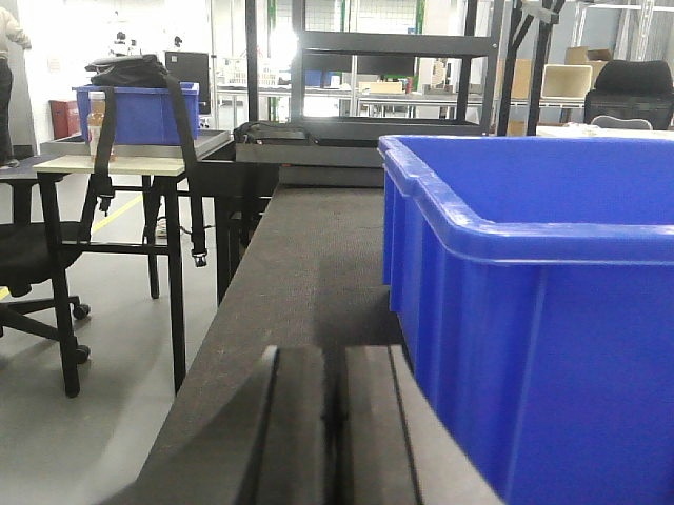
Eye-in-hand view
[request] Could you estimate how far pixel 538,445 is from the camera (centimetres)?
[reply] Around 27.8 cm
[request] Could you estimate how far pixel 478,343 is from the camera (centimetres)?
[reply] Around 26.4 cm
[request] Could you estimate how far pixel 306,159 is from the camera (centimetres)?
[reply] Around 104.1 cm
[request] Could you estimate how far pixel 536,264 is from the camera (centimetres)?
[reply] Around 23.0 cm
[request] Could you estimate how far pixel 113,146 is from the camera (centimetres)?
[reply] Around 149.8 cm
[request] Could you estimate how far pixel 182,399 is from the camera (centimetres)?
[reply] Around 41.1 cm
